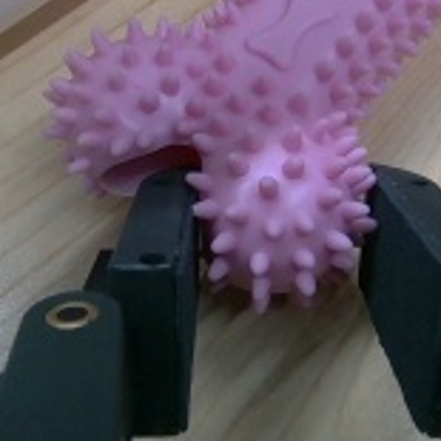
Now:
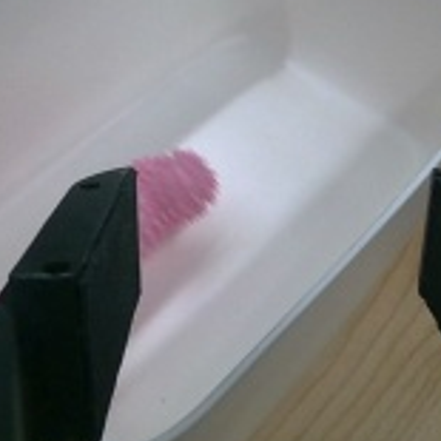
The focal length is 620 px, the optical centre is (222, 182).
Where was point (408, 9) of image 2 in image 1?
out of view
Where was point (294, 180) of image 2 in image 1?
out of view
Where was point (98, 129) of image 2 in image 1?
out of view
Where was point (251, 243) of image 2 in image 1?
out of view
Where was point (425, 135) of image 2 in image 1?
out of view
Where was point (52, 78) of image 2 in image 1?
out of view
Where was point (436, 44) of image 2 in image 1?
out of view
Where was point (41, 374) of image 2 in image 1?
on the gripper
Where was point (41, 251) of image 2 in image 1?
on the gripper
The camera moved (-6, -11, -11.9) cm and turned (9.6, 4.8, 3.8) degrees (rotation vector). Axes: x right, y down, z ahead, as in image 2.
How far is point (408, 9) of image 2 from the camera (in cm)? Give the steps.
Same point in image 1: out of view, so can't triangulate
Depth ≈ 29.4 cm
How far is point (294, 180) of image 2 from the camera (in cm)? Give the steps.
Same point in image 1: out of view, so can't triangulate
Depth ≈ 32.2 cm
